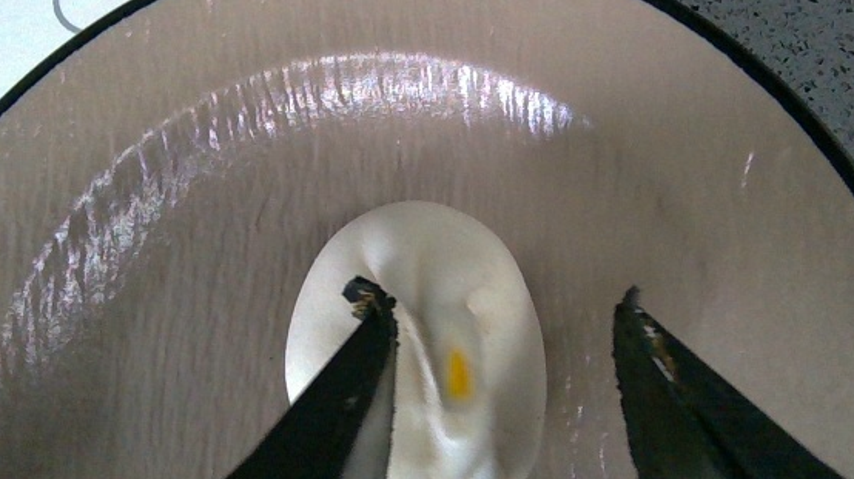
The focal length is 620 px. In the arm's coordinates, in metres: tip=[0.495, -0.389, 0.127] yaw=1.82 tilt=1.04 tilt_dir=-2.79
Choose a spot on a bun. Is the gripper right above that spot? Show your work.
Bun: pixel (418, 378)
Spot straight below the gripper: (500, 344)
Error right in the image ≈ -0.014 m
Error up in the image ≈ -0.007 m
Image right, in the arm's axes = (cos(yaw), sin(yaw)) = (cos(1.82), sin(1.82)) = (-0.247, 0.969)
Image up, in the arm's axes = (-sin(yaw), cos(yaw)) = (-0.969, -0.247)
Move = error right × image right + error up × image up = -0.014 × (-0.247, 0.969) + (-0.007) × (-0.969, -0.247) = (0.010, -0.012) m
New position = tip + move = (0.495, -0.389) + (0.010, -0.012) = (0.505, -0.401) m
Length of the move = √(0.010² + (-0.012)²) = 0.016 m
Lined up (within 0.02 m)? 0.016 < 0.02, so yes
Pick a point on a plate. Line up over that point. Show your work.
Plate: pixel (691, 200)
Spot straight below the gripper: (500, 344)
Error right in the image ≈ 0.040 m
Error up in the image ≈ 0.031 m
Image right, in the arm's axes = (cos(yaw), sin(yaw)) = (cos(1.82), sin(1.82)) = (-0.247, 0.969)
Image up, in the arm's axes = (-sin(yaw), cos(yaw)) = (-0.969, -0.247)
Move = error right × image right + error up × image up = 0.040 × (-0.247, 0.969) + 0.031 × (-0.969, -0.247) = (-0.040, 0.031) m
New position = tip + move = (0.495, -0.389) + (-0.040, 0.031) = (0.455, -0.358) m
Length of the move = √((-0.040)² + 0.031²) = 0.051 m
Lined up before the move (within 0.02 m)? 0.051 ≥ 0.02, so no
